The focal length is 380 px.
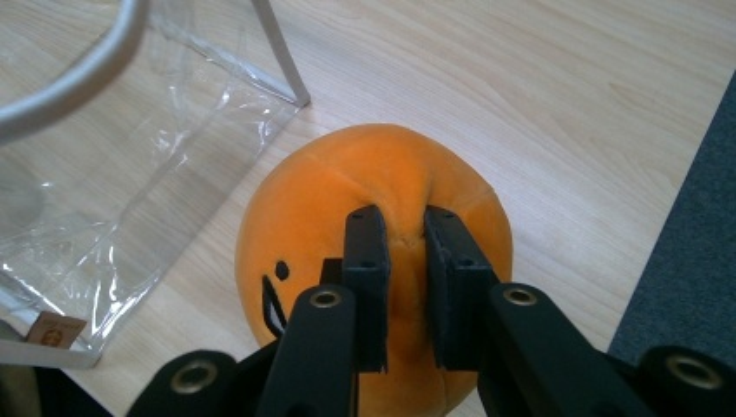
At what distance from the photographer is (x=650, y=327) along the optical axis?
0.885 metres

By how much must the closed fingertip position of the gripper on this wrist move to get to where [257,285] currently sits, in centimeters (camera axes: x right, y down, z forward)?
(-4.4, 1.9, 1.0)

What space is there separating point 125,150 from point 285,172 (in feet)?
0.778

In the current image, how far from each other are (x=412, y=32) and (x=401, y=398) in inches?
12.16

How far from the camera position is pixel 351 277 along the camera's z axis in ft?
0.236

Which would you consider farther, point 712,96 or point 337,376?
point 712,96

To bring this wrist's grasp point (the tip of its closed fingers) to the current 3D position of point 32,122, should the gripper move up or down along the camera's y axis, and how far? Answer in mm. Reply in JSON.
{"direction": "up", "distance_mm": 27}

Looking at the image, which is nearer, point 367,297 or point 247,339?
point 367,297

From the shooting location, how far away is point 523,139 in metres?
0.294

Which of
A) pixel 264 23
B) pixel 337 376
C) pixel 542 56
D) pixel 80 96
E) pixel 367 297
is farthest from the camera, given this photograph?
pixel 542 56

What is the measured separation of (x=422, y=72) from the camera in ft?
1.034

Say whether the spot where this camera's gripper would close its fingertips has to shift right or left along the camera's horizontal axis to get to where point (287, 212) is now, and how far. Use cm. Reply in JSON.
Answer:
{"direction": "left", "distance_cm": 3.4}

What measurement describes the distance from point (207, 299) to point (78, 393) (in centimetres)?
13.6

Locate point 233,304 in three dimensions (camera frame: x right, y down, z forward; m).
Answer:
(-0.094, 0.068, 0.263)

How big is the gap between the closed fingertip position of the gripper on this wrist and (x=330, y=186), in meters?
0.024

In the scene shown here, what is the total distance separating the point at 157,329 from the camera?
26.0 centimetres

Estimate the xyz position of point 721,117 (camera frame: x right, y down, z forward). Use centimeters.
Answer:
(97.1, -24.9, 103.0)

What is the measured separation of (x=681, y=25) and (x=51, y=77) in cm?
54.6

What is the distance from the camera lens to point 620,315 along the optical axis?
253 millimetres

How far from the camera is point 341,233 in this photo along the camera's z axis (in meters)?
0.104

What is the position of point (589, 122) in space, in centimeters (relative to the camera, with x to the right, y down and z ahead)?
(17.6, -6.8, 29.7)

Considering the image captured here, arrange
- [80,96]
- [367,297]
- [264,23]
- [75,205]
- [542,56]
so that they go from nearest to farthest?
[367,297] < [80,96] < [264,23] < [75,205] < [542,56]

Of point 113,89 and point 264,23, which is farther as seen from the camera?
point 113,89

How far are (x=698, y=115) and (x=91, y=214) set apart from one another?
479 mm

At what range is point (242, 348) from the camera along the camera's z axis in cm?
25.4

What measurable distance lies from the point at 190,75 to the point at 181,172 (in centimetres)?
9.0

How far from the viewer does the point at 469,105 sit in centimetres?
30.5
